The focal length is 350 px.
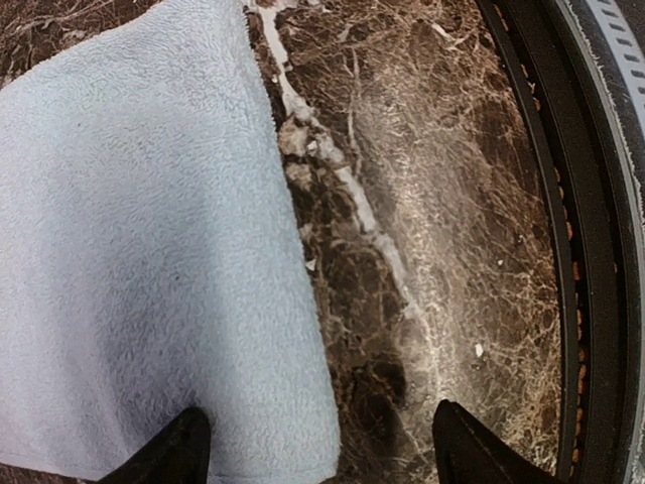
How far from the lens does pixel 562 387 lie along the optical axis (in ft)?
0.376

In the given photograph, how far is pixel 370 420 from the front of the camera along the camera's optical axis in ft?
0.371

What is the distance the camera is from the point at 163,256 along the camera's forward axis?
99 millimetres

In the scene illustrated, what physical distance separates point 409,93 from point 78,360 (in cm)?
15.6

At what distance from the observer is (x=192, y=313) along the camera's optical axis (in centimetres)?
9.6

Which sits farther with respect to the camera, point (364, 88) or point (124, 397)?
point (364, 88)

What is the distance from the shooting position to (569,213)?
0.392 feet

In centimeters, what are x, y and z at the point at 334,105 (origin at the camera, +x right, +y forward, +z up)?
(0.7, 12.0, 5.1)

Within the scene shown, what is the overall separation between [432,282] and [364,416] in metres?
0.054

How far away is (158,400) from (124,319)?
0.029m

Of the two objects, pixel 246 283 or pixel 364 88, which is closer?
pixel 246 283

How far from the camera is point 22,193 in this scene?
10.0 centimetres

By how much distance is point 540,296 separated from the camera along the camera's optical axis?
0.117m

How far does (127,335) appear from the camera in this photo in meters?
0.097

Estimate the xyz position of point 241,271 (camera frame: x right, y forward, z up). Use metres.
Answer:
(-0.020, 0.096, -0.008)

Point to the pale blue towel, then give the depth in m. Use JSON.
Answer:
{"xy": [141, 252], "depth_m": 0.099}
